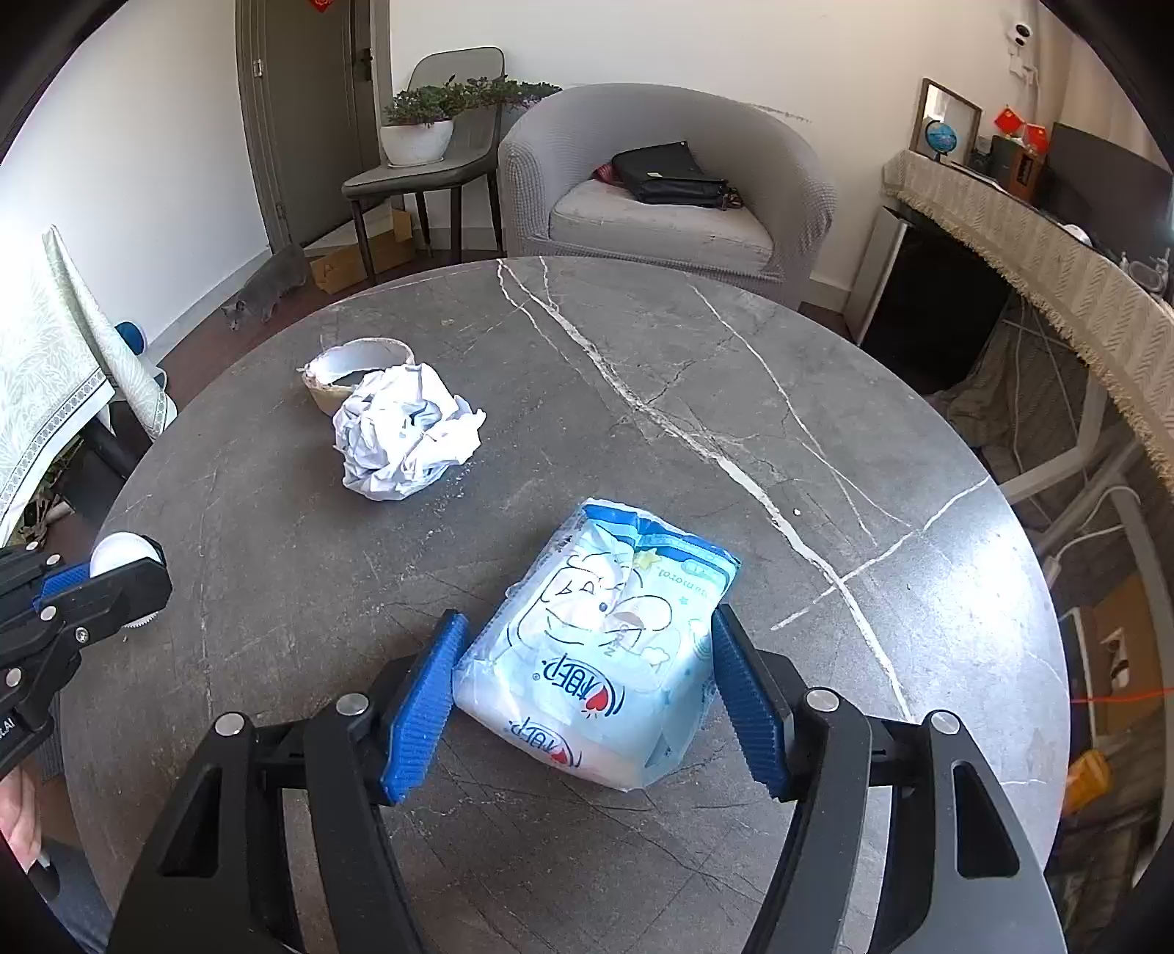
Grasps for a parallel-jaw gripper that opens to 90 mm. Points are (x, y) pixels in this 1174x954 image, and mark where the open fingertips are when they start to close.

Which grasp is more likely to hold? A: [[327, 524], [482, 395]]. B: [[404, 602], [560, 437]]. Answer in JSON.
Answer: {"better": "A", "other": "misses"}

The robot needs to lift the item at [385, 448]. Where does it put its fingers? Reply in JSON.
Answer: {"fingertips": [[320, 498], [512, 421]]}

